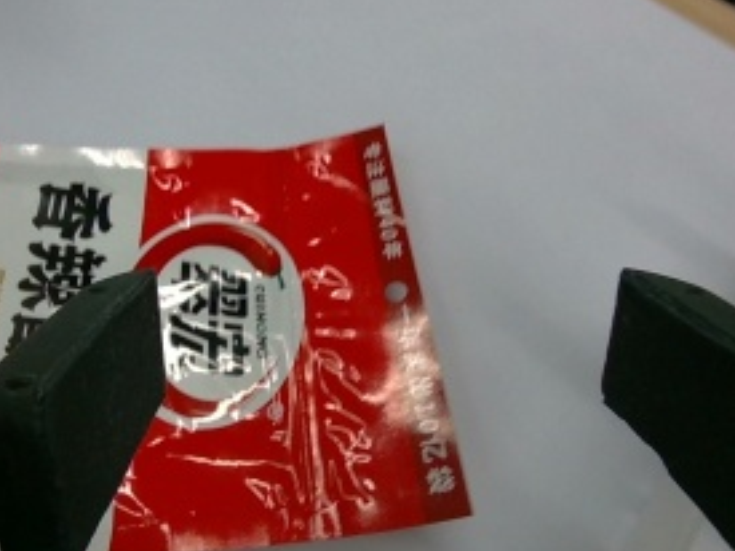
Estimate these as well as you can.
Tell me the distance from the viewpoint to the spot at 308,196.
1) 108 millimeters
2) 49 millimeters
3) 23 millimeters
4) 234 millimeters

4

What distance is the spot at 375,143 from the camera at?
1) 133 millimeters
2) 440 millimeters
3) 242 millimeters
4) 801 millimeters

3

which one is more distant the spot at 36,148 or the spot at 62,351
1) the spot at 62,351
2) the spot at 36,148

2

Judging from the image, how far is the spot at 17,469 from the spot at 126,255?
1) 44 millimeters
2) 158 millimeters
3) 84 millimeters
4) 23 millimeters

2

